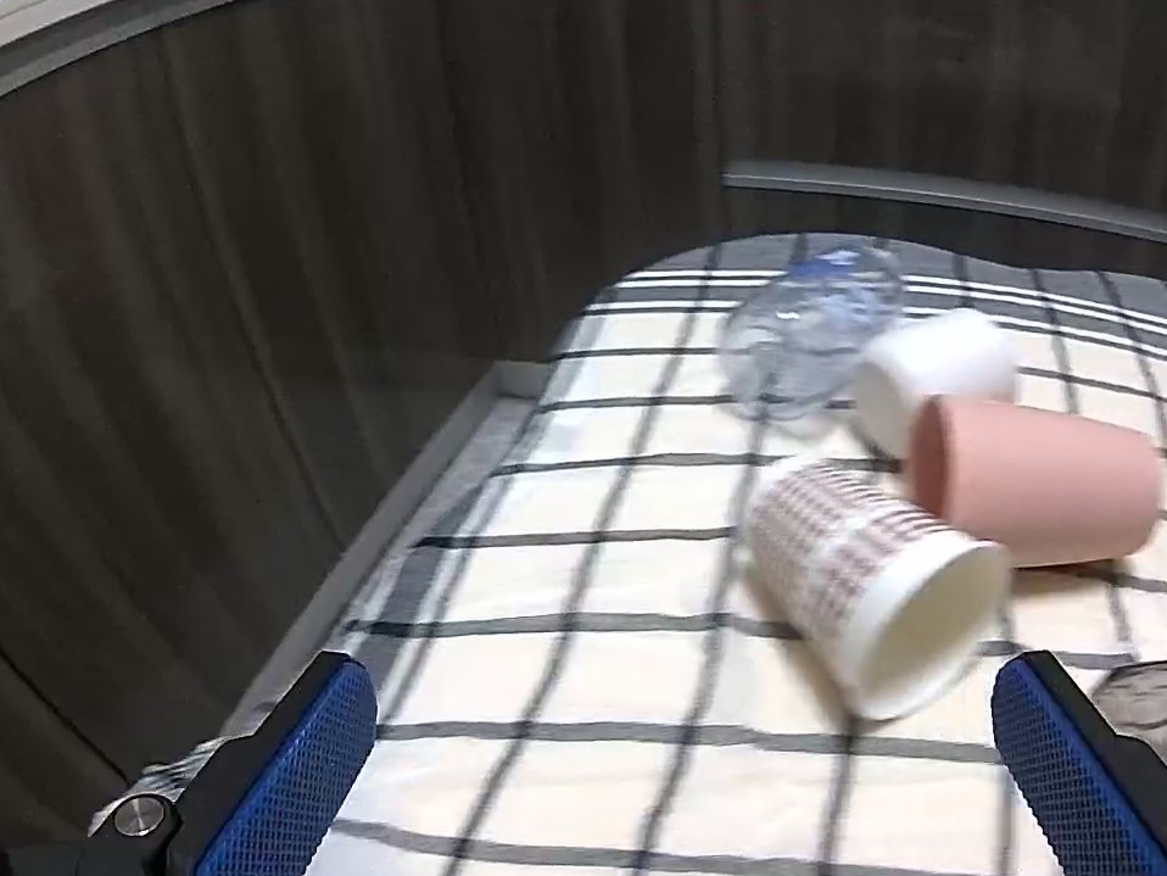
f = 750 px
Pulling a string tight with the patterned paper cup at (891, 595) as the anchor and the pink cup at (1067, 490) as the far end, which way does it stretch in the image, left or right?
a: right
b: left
a
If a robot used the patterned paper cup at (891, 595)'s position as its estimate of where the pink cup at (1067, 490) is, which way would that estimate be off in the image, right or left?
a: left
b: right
a
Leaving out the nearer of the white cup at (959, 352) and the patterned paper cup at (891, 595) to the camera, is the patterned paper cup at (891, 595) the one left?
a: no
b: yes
a
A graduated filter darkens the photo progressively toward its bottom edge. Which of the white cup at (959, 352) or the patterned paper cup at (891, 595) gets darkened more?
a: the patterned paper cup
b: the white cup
a
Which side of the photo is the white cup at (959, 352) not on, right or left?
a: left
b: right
a
